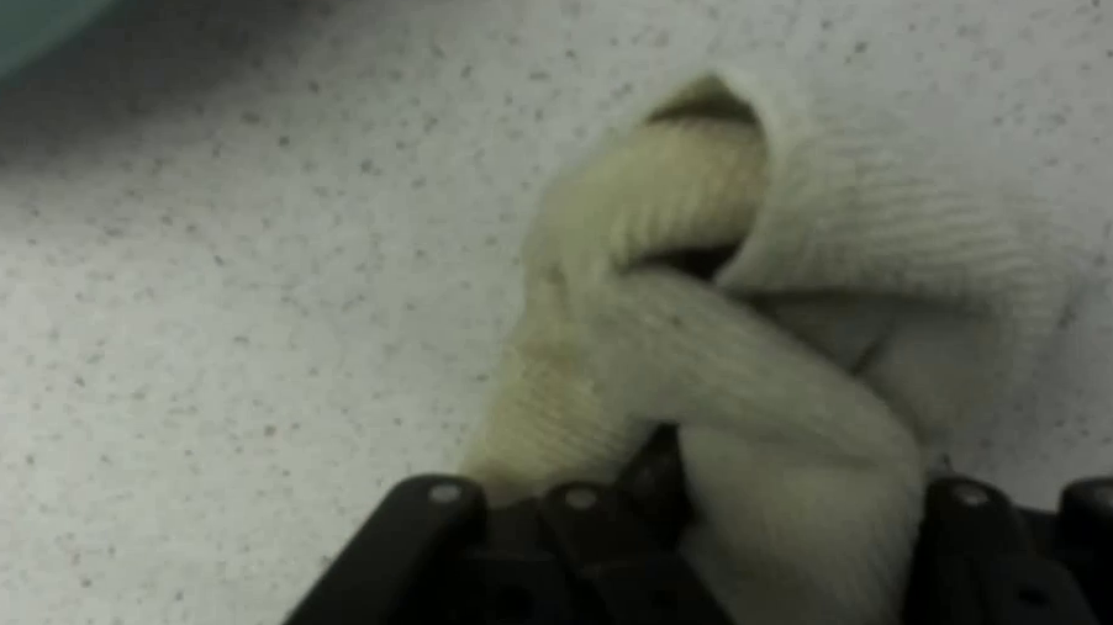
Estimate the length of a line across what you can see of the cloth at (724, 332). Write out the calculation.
Real size ≈ 7.6 cm
Opposite edges: (530, 235), (943, 442)
Size in pixels = √((943 − 530)² + (442 − 235)²) = 462 px
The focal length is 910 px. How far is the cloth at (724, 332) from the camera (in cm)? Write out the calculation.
Distance from the camera = focal length × real size ÷ size in pixels = 910 × 7.6 ÷ 462 = 15.0 cm
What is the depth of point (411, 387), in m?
0.176
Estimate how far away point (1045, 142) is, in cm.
14.8
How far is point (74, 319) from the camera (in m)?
0.172
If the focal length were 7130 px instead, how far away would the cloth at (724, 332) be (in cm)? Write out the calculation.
Distance from the camera = focal length × real size ÷ size in pixels = 7130 × 7.6 ÷ 462 = 117.3 cm
